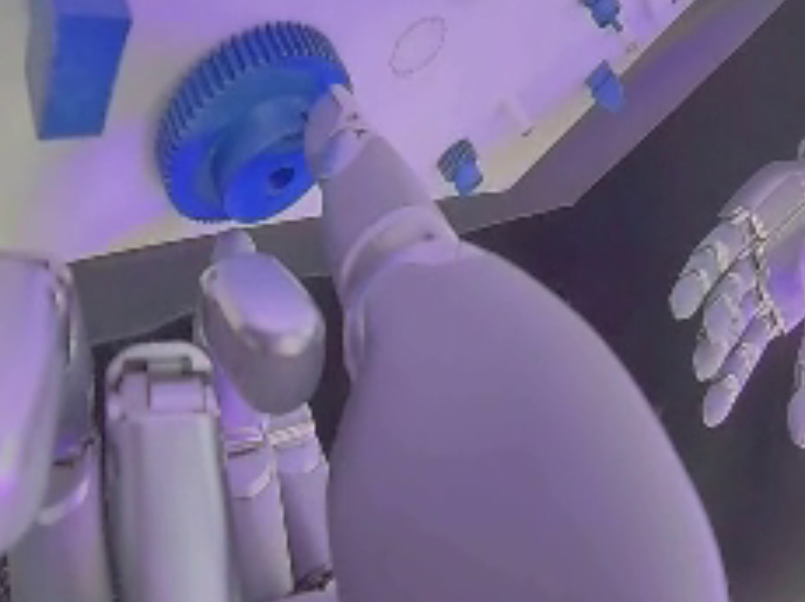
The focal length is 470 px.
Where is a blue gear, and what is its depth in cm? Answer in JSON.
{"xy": [246, 120], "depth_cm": 11.9}
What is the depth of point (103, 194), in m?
0.12
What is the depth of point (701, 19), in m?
0.33
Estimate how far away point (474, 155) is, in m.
0.25
